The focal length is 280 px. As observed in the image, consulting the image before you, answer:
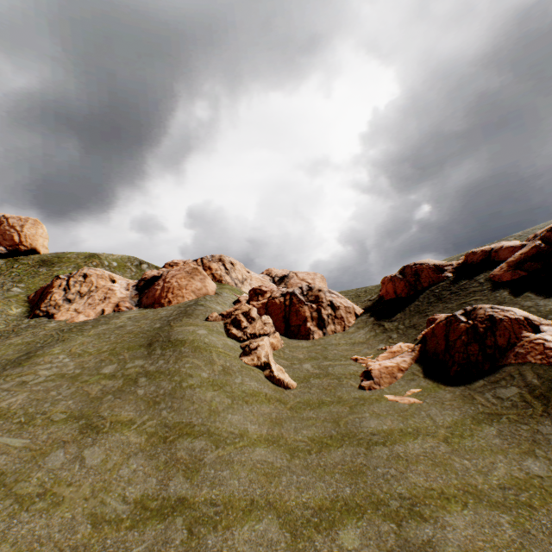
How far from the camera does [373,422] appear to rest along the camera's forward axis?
1253 centimetres

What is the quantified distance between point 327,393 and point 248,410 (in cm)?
461

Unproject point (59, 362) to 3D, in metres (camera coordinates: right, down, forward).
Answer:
(-14.20, 5.70, 18.14)

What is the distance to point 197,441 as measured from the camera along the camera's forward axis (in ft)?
38.2

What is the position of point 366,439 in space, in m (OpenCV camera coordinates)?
(3.74, 6.78, 11.45)

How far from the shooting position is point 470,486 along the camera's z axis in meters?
8.62

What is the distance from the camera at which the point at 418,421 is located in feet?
40.2

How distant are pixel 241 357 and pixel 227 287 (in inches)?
1151

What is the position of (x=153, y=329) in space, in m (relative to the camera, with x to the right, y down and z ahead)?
(-10.05, 4.41, 22.58)

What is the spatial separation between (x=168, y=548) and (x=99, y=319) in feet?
84.3

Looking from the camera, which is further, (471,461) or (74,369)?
(74,369)

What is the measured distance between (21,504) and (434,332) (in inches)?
824

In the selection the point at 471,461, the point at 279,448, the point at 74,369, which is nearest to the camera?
the point at 471,461

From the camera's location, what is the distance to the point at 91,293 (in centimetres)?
3472

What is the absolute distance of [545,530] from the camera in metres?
7.07

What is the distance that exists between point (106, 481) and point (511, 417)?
617 inches

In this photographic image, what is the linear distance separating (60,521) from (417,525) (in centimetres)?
1061

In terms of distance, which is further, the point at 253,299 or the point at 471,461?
the point at 253,299

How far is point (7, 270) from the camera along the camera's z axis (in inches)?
1831

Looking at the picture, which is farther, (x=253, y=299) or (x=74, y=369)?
(x=253, y=299)

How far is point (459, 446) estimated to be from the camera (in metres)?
10.4

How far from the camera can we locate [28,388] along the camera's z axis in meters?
15.2

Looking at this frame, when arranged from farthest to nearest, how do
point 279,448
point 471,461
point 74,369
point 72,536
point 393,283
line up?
point 393,283 → point 74,369 → point 279,448 → point 471,461 → point 72,536
